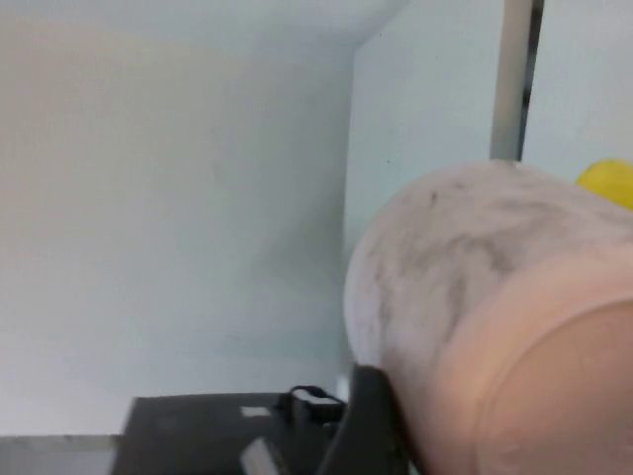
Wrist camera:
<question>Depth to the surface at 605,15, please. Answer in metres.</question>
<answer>0.511 metres</answer>
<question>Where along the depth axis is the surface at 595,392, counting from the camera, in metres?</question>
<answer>0.093 metres</answer>
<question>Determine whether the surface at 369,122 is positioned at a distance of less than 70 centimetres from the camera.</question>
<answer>no</answer>
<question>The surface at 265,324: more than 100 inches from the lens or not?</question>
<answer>no</answer>
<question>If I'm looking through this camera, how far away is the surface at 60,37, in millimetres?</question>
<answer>1187 millimetres</answer>
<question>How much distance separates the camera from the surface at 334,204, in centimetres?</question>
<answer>137.0 centimetres</answer>
